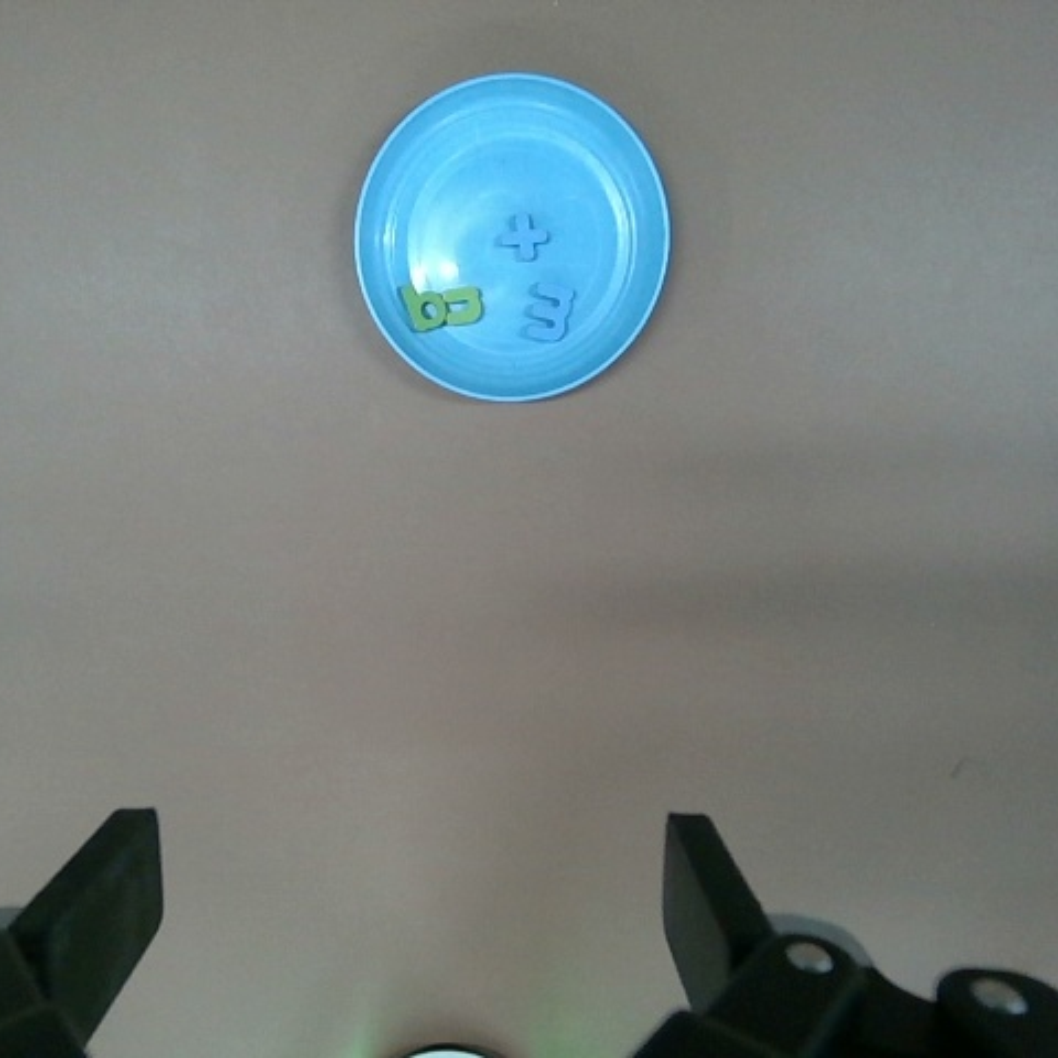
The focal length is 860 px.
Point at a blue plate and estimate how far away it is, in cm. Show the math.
Location: (514, 210)
Edge pixels: (512, 73), (512, 400)
Apparent size = 400 - 73 = 327 px
Real size ~ 19.9 cm
Distance from the camera = focal length * real size / apparent size = 860 * 19.9 / 327 = 52.3 cm
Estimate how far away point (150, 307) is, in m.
0.578
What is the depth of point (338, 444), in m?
0.592
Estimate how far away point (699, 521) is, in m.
0.595
